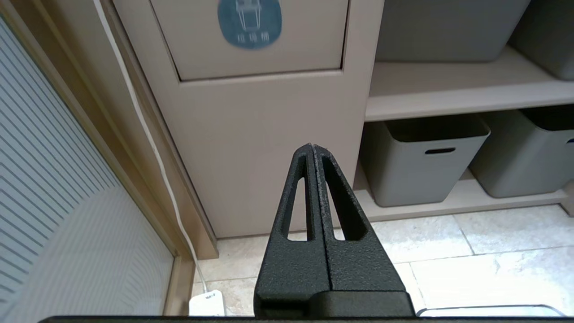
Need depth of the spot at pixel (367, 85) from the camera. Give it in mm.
566 mm

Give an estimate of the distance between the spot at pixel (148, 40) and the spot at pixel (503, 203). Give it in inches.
43 in

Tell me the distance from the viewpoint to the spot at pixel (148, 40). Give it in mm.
471 mm

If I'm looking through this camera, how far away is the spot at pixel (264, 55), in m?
0.52 m

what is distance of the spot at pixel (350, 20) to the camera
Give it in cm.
48 cm

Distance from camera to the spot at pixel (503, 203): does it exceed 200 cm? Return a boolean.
False

